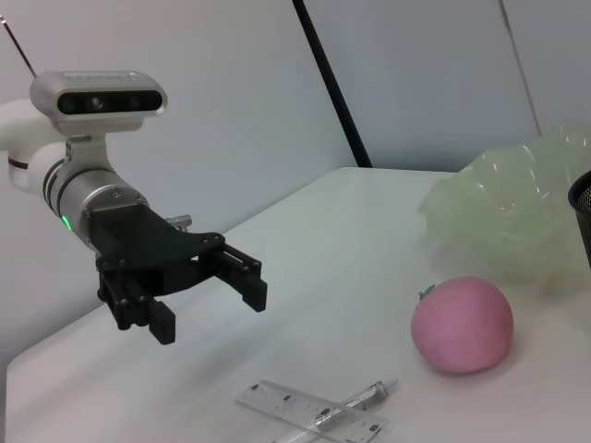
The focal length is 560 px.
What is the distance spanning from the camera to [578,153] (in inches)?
20.92

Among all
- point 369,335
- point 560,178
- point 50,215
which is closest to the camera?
point 369,335

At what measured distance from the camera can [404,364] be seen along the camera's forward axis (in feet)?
1.357

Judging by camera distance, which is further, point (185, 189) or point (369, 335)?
point (185, 189)

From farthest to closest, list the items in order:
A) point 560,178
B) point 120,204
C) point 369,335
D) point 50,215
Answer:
point 50,215 → point 560,178 → point 369,335 → point 120,204

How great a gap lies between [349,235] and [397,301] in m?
0.193

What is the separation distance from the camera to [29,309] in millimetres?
770

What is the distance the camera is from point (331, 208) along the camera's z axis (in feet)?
2.621

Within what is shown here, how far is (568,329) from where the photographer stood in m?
0.377

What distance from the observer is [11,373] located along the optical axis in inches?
28.33

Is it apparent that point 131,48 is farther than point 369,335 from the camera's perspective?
Yes

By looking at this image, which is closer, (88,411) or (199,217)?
(88,411)

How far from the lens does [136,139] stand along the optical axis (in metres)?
0.816

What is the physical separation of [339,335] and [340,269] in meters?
0.128

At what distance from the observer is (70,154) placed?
408mm

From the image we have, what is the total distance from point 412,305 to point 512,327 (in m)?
0.118

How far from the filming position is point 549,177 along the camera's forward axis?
0.543 meters

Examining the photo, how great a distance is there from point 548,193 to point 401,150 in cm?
34.1

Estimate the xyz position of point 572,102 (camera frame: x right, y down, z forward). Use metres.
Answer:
(0.261, -0.117, 0.546)

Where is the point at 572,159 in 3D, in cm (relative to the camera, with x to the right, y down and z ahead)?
(25.5, -6.1, 53.4)

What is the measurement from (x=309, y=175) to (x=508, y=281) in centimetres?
54.0

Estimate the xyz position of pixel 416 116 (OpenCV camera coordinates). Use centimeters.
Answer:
(15.9, -14.9, 78.2)
